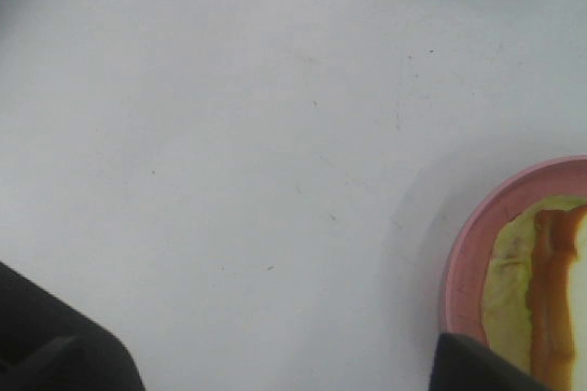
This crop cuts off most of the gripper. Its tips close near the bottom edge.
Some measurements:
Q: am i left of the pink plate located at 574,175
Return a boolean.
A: true
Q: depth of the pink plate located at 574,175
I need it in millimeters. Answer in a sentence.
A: It's 347 mm away.
